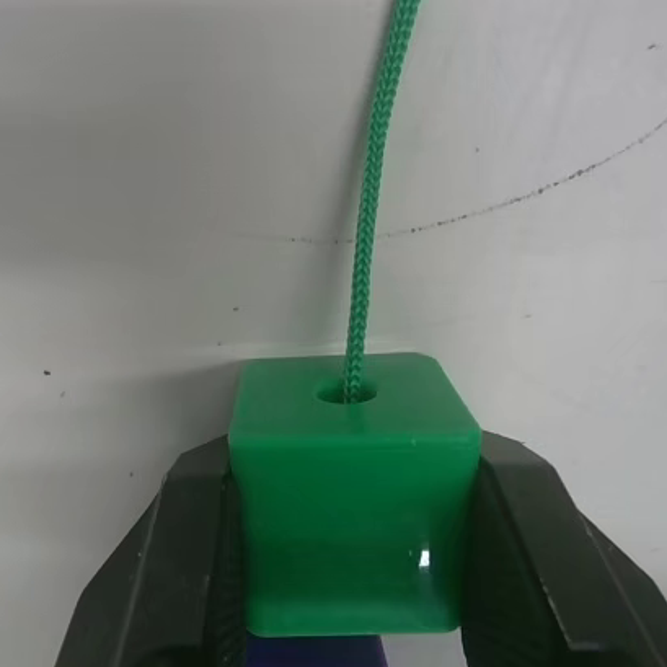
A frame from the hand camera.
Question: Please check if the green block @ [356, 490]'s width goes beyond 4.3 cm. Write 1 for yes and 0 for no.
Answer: 0

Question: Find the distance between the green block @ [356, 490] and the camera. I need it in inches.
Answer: Approximately 2.9 in.

